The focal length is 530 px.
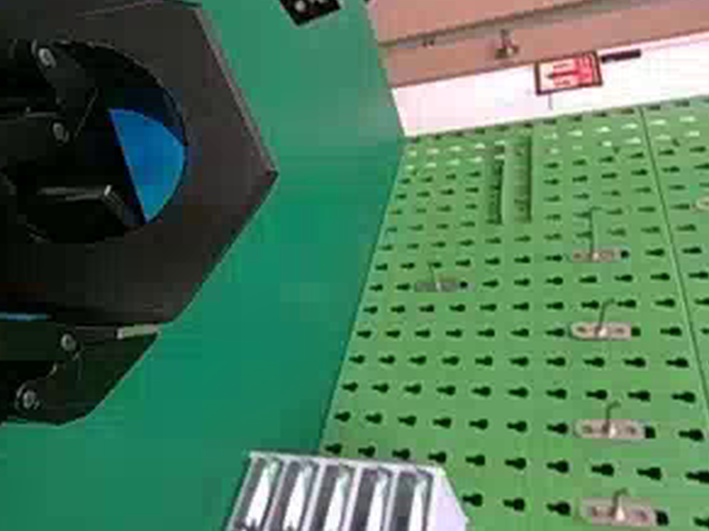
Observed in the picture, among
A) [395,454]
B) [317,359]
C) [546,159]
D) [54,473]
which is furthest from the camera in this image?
[546,159]

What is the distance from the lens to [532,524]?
0.586 m

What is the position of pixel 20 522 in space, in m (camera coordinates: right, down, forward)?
(-0.215, 0.166, 0.342)

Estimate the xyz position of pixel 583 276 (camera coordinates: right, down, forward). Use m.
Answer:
(0.353, 0.017, 0.798)

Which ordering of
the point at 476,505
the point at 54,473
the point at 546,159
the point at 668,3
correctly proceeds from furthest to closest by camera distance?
the point at 668,3
the point at 546,159
the point at 476,505
the point at 54,473

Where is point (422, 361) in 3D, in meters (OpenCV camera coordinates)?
(0.106, 0.149, 0.810)

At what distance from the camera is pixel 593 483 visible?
0.594 metres

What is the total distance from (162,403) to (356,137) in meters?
0.612

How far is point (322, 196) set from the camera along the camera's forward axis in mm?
793

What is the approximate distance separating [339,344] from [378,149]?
1.391 feet

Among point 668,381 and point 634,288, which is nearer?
point 668,381

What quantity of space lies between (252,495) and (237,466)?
0.035m

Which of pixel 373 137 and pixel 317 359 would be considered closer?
pixel 317 359

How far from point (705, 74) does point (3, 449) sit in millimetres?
1510

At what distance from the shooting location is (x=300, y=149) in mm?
736

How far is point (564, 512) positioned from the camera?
59.4 centimetres

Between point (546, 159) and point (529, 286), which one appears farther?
point (546, 159)

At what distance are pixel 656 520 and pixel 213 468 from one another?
1.555 feet

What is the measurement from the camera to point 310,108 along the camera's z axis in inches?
30.84

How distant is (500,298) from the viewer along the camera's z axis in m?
0.821

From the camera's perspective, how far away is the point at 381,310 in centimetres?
88.5

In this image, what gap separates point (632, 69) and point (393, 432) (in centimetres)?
118.1

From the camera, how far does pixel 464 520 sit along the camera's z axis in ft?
1.949
